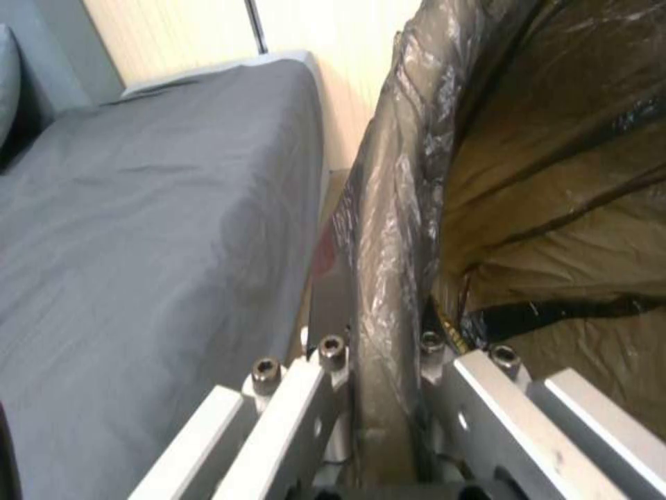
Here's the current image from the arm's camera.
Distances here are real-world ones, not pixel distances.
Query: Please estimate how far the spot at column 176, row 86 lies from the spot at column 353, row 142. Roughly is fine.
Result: 45 centimeters
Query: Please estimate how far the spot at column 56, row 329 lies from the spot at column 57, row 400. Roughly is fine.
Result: 9 centimeters
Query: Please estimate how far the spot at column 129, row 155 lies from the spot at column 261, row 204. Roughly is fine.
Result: 31 centimeters
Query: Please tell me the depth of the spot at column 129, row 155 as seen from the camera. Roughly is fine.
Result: 61 centimeters
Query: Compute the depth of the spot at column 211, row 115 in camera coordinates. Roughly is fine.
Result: 64 centimeters
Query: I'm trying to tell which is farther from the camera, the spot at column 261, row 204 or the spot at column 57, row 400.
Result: the spot at column 261, row 204
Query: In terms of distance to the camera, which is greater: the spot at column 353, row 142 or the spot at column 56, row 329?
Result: the spot at column 353, row 142
